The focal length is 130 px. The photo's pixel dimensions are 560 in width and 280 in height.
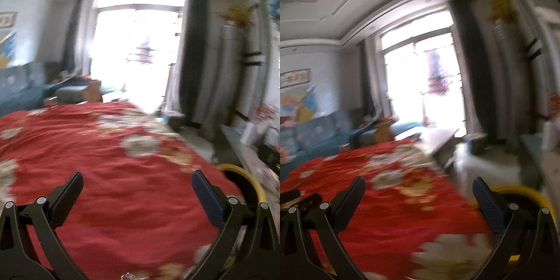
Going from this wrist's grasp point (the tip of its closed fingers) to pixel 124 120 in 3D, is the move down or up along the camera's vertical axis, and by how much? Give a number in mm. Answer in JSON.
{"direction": "up", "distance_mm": 112}

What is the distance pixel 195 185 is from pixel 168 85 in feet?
7.56

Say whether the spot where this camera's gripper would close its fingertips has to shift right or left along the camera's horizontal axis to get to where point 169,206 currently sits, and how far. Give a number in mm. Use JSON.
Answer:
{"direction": "right", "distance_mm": 60}

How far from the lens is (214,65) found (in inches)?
62.02

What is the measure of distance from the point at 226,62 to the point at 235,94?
1.582 feet

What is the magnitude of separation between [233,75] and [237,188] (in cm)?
179.1

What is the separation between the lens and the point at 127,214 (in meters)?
0.20

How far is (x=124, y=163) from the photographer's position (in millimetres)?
312

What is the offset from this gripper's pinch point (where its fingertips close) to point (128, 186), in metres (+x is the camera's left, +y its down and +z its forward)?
(0.019, 0.061, 0.122)

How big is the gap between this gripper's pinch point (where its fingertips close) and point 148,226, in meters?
0.12

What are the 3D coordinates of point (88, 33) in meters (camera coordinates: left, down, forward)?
(1.013, -2.133, 1.869)

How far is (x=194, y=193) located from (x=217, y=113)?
1.76 metres

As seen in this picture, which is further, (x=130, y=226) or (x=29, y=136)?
(x=29, y=136)

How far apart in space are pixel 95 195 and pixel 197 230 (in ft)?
0.63

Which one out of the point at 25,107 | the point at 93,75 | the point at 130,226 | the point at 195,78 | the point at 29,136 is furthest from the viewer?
the point at 93,75

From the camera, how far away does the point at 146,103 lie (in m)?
1.46

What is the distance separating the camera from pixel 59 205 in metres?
0.06

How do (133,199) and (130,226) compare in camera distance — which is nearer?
(130,226)

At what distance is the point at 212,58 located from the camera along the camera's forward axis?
1535 mm

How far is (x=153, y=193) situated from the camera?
247 mm

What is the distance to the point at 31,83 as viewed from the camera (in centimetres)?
168.8

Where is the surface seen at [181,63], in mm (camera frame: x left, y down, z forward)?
(-614, -1099, 1619)

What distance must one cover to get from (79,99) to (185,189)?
5.520 ft

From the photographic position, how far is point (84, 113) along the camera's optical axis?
0.52 metres

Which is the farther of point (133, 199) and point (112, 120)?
point (112, 120)

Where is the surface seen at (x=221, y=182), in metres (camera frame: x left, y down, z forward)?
(-0.210, 0.110, 0.284)

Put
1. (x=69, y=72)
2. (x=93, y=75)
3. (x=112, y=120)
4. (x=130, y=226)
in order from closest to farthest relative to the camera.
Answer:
(x=130, y=226), (x=112, y=120), (x=69, y=72), (x=93, y=75)
